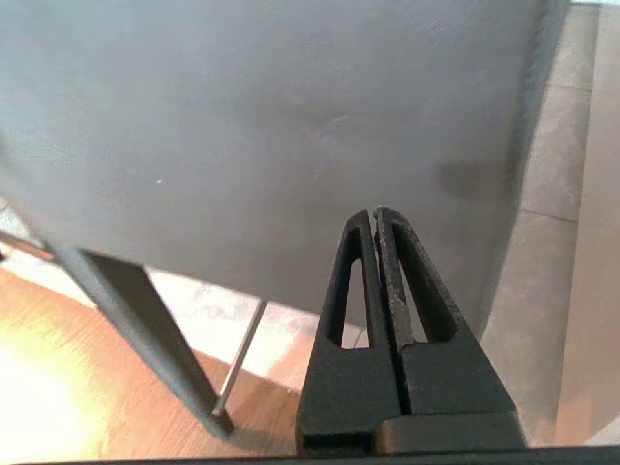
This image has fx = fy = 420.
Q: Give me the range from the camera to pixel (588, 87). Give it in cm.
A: 126.4 cm
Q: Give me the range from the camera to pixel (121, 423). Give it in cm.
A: 80.7 cm
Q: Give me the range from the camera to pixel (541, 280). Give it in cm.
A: 85.6 cm
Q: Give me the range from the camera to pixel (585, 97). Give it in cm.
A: 123.3 cm
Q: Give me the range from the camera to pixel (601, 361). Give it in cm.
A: 46.5 cm
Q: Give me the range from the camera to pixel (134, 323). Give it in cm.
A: 46.6 cm
